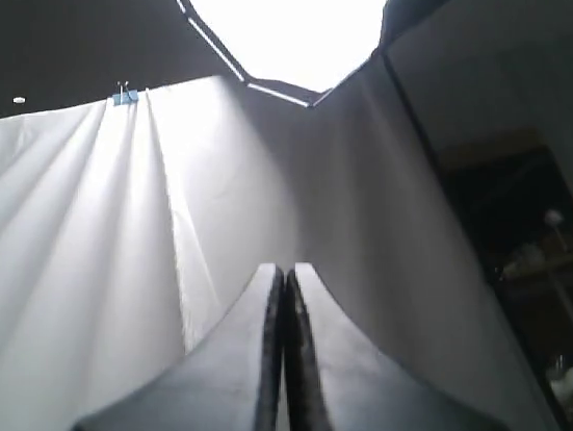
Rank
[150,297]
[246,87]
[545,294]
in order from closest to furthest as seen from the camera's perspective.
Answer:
[150,297] < [246,87] < [545,294]

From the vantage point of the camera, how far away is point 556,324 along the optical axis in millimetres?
3136

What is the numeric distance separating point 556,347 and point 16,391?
3.06 metres

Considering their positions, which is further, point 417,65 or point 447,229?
point 417,65

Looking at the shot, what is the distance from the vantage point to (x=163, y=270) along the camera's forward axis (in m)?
0.94

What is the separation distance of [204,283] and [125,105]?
1.334ft

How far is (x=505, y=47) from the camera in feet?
10.60

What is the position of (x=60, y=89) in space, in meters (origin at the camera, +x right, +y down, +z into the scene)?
(-1.162, -0.651, 2.602)

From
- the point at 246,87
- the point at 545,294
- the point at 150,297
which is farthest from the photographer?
the point at 545,294

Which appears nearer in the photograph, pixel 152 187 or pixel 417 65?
pixel 152 187

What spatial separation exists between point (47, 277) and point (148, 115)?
1.188ft

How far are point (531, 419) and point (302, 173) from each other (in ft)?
1.96

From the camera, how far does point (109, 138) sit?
3.331 feet

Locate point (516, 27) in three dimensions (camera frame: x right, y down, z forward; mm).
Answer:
(1438, -1177, 3195)

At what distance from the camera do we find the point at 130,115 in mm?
1033

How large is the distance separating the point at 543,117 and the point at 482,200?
0.64 metres

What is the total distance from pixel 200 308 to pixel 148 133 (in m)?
0.36

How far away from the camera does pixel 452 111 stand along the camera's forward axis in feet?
10.82

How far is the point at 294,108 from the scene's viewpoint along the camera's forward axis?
3.422ft

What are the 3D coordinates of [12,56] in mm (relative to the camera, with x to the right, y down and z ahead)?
(-1429, -829, 2634)

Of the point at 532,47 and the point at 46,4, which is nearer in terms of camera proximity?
the point at 46,4

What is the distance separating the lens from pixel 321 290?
103 millimetres

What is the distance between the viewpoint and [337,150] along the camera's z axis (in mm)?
1015
